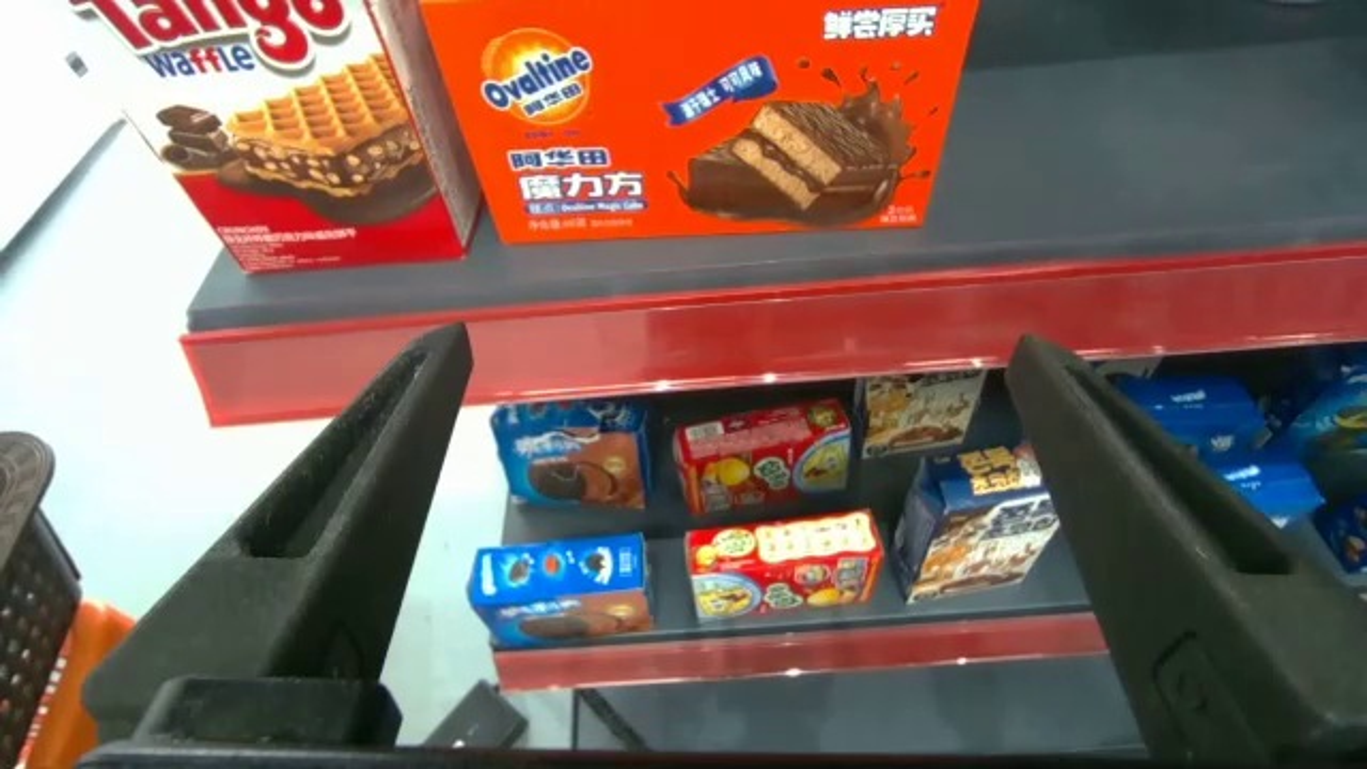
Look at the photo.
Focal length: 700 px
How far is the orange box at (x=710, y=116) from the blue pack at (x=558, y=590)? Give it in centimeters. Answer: 34.3 centimeters
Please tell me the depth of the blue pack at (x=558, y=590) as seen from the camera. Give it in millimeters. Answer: 467 millimeters
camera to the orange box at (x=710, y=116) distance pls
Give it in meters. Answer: 0.218 meters
